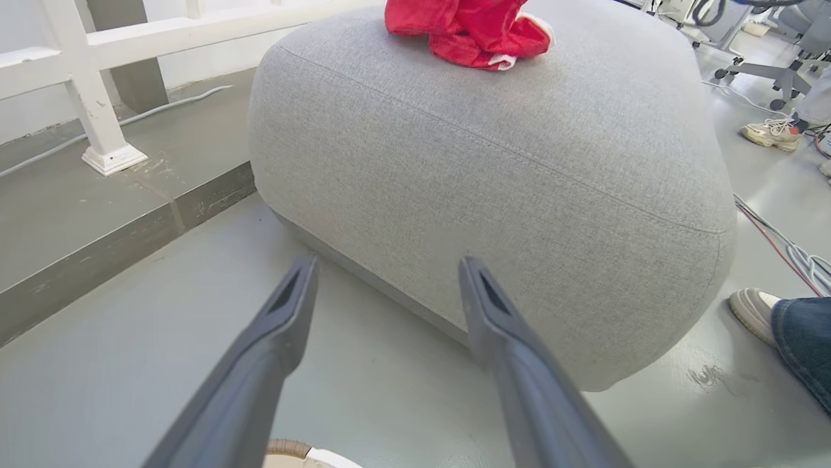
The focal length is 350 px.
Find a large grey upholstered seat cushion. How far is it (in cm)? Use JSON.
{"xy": [541, 166], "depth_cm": 30.3}
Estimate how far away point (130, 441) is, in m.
0.378
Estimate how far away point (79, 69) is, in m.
0.461
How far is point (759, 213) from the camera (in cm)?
101.1
